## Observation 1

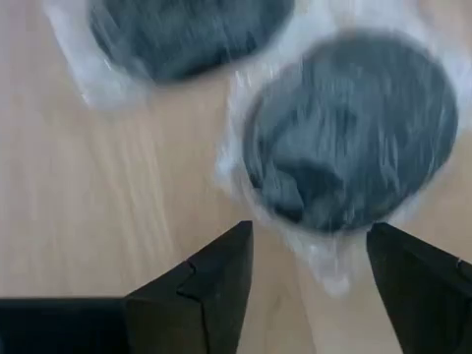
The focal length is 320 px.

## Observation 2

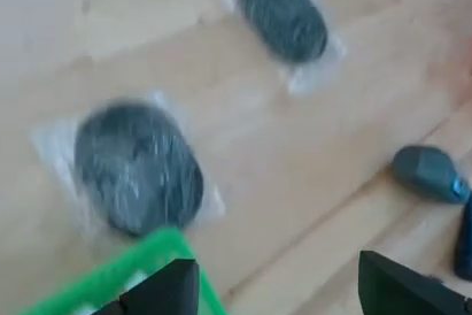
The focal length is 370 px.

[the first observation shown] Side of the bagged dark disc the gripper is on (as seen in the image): left
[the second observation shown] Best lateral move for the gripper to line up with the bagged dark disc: left.
